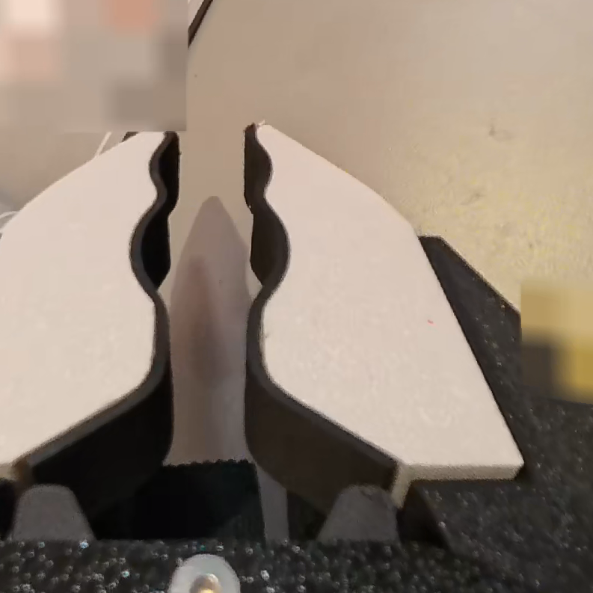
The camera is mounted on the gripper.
Input: Estimate depth: the grey bench located at (584, 10). Measure in cm. A rough figure will do.
Output: 14 cm
Input: Estimate depth: the spot at pixel (397, 322). Measure in cm. A rough figure will do.
Output: 8 cm
Input: Estimate depth: the spot at pixel (521, 199). Measure in cm. A rough figure will do.
Output: 14 cm
Input: Estimate depth: the spot at pixel (482, 48). Measure in cm. A rough figure will do.
Output: 15 cm
Input: Estimate depth: the spot at pixel (201, 310). Measure in cm. A rough figure will do.
Output: 16 cm
Input: Estimate depth: the spot at pixel (166, 434). Measure in cm. A rough figure will do.
Output: 8 cm
Input: Depth estimate for the spot at pixel (98, 331), please. Measure in cm. A rough figure will do.
Output: 8 cm
Input: what's the real distance the spot at pixel (166, 434) to the grey bench located at (584, 10)
Measure in cm. A rough figure will do.
Output: 13 cm
